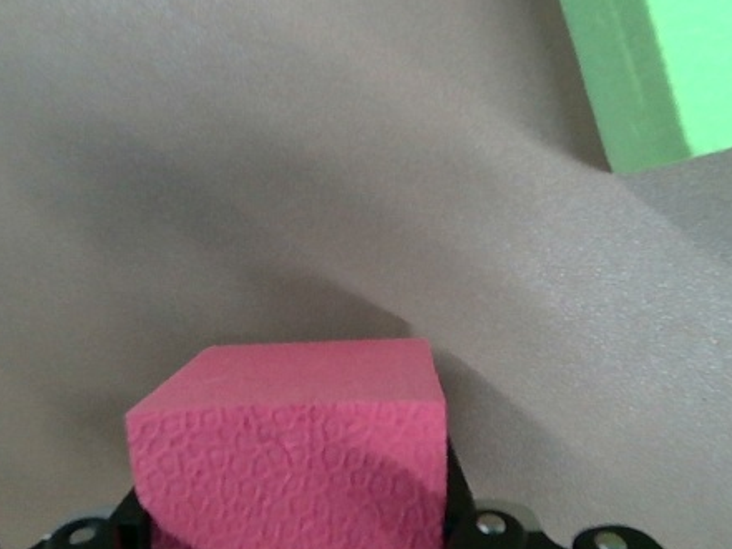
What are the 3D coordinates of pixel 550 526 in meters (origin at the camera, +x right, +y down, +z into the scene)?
(0.052, 0.071, 0.188)

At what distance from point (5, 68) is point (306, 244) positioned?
11.0cm

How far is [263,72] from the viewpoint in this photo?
0.607 feet

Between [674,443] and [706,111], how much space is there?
0.339ft

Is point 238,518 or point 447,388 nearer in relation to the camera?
point 238,518

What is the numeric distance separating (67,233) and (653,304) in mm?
174

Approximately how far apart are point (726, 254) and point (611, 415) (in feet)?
0.178

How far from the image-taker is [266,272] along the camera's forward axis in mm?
190

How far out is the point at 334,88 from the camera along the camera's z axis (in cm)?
18.3

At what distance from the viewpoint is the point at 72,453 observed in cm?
20.2

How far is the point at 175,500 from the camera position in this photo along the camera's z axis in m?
0.121

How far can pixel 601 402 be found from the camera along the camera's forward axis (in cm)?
18.4

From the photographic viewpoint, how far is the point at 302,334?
191 millimetres

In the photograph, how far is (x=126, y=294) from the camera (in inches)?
7.69

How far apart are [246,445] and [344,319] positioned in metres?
0.075

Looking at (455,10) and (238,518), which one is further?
(455,10)

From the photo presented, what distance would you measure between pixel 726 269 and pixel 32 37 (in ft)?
0.706

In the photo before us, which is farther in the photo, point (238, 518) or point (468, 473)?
point (468, 473)

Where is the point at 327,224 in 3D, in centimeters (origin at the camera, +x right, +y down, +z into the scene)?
(-1.1, -1.5, 18.7)

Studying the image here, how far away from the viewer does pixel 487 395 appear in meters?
0.187

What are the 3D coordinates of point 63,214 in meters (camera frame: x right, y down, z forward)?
(-0.094, -0.019, 0.195)
